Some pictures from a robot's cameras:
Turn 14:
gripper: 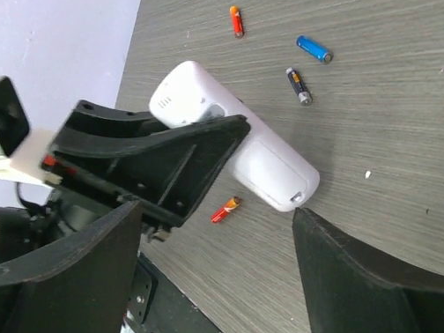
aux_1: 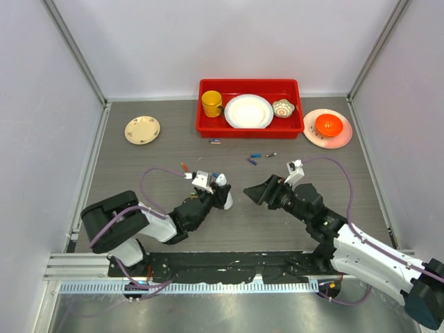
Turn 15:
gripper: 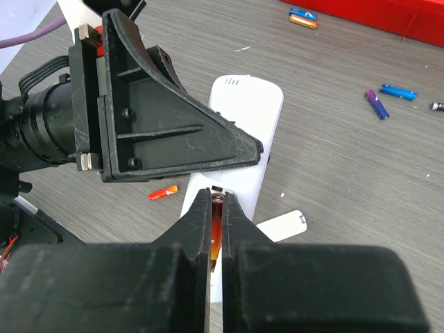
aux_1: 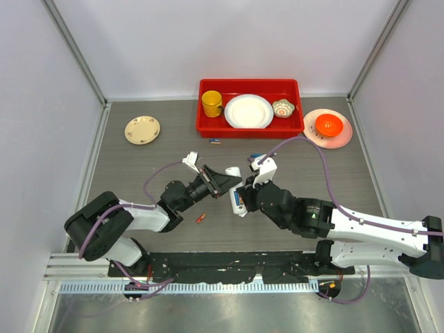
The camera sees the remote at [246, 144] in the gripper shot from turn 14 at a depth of 241mm.
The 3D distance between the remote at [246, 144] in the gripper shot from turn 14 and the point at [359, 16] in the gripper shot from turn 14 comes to 152mm.
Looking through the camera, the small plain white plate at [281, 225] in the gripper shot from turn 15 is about 332mm away.
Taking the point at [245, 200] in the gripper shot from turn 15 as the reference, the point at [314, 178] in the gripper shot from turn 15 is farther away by 186mm.
